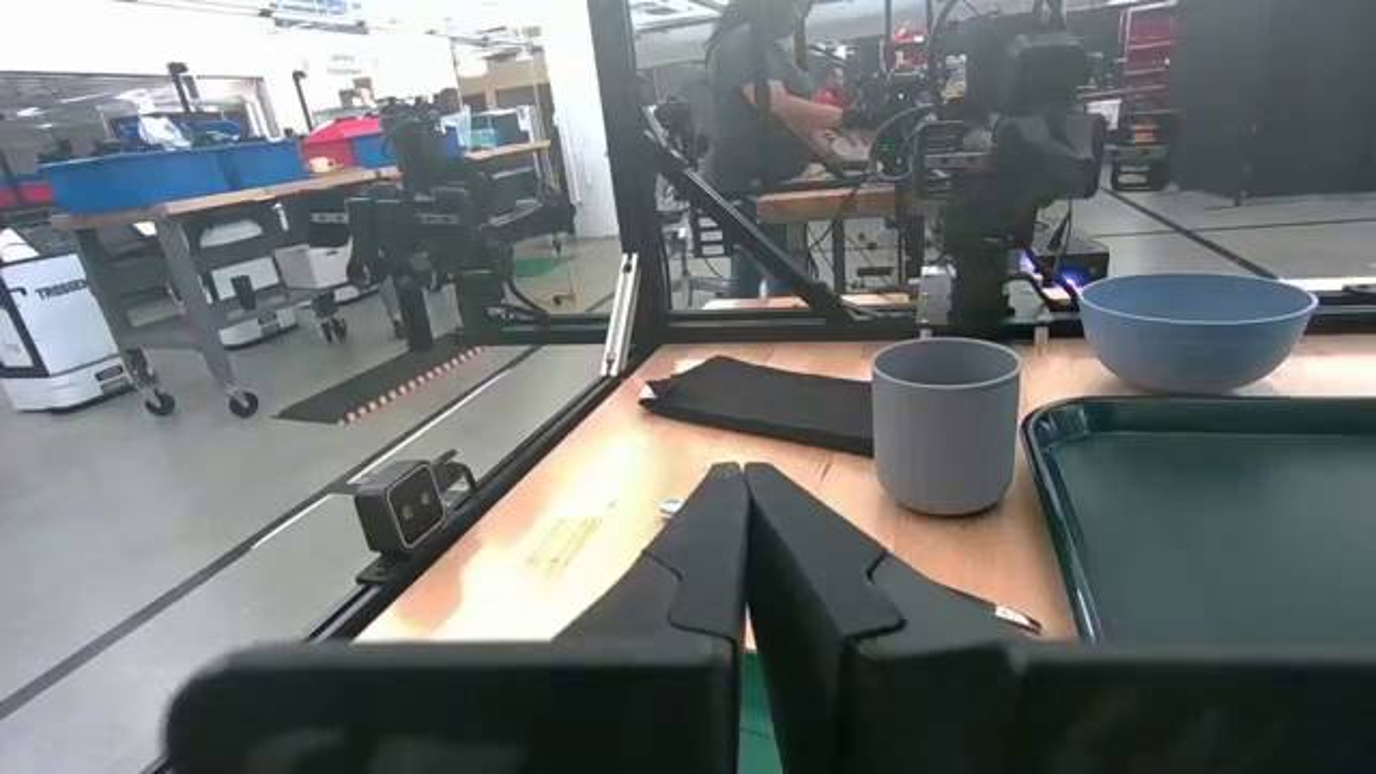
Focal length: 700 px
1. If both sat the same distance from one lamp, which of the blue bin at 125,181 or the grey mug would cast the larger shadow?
the blue bin
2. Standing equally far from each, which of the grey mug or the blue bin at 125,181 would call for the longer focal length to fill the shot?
the grey mug
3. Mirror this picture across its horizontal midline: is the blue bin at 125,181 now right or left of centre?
left
